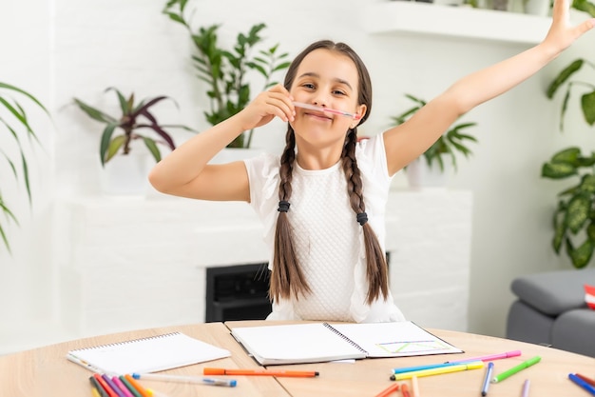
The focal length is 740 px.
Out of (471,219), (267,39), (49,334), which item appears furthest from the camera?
(471,219)

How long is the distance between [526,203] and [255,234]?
1793 mm

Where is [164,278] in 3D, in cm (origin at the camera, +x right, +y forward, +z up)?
(-48, 268, -29)

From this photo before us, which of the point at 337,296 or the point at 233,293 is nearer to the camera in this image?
the point at 337,296

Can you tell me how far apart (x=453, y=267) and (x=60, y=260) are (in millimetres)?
1733

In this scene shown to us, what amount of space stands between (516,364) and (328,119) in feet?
2.08

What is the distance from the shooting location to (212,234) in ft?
9.02

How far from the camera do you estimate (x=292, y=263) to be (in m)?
1.54

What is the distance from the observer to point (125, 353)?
117cm

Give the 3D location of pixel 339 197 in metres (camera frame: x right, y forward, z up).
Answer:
(0.09, 1.62, 0.00)

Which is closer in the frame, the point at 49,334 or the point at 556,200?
the point at 49,334

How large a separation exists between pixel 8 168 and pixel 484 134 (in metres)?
2.28

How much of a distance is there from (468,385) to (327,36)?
2.39m

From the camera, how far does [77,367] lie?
112 centimetres

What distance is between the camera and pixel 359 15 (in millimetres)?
3332

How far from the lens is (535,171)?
397 centimetres

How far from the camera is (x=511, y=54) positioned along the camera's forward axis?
3789 millimetres

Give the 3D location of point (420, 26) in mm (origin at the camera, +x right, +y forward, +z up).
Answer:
(536, 3236, 749)

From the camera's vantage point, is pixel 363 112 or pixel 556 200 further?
pixel 556 200

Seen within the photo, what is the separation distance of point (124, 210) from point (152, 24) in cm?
78

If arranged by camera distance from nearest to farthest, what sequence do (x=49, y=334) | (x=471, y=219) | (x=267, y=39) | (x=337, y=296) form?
(x=337, y=296), (x=49, y=334), (x=267, y=39), (x=471, y=219)

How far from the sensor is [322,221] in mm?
1598

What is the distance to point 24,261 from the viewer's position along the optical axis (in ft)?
8.97
